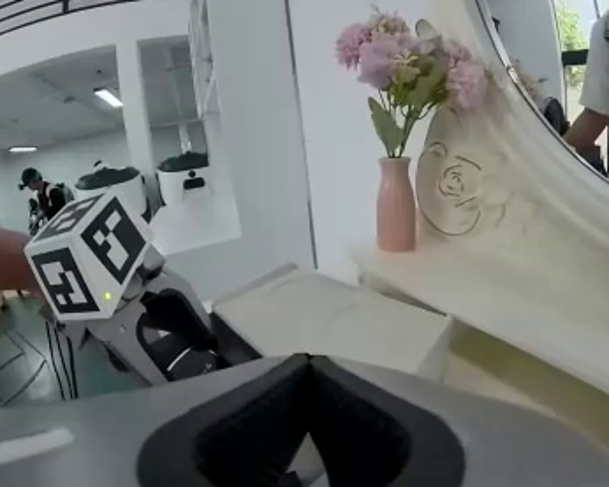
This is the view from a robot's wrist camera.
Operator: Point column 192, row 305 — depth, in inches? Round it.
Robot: Approximately 11 inches.
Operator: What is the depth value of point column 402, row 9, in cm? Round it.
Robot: Approximately 32 centimetres.
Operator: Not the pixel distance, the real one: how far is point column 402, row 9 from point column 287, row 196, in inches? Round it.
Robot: Around 25 inches, point to point.
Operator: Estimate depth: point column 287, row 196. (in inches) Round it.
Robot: I'd estimate 34 inches.
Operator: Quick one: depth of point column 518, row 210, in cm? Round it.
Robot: I'd say 26 centimetres.
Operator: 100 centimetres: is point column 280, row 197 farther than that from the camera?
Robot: No
